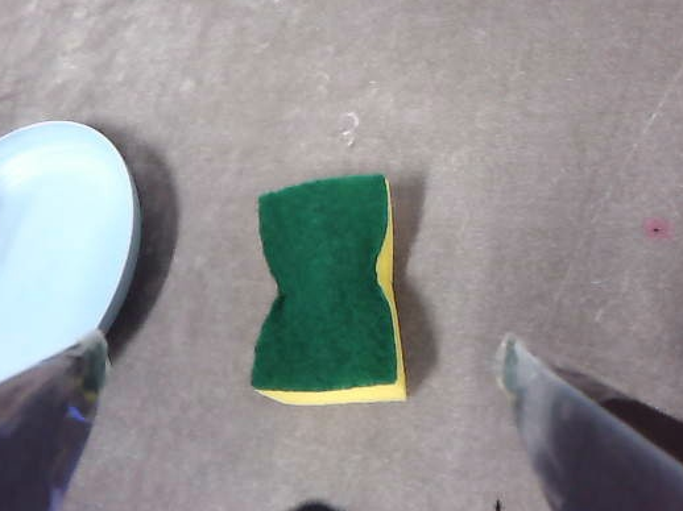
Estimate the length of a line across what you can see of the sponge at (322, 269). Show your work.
Real span ≈ 10.3 cm
Endpoints: (318, 181), (329, 403)
Span in the image = √((329 - 318)² + (403 - 181)²) = 222 px
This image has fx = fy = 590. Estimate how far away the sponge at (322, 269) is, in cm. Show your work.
Depth = focal length × real span / span in the image = 590 × 10.3 / 222 = 27.4 cm
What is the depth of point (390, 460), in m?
0.259
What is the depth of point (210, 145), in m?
0.374
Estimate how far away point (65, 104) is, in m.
0.446
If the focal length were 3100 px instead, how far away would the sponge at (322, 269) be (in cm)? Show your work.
Depth = focal length × real span / span in the image = 3100 × 10.3 / 222 = 143.8 cm
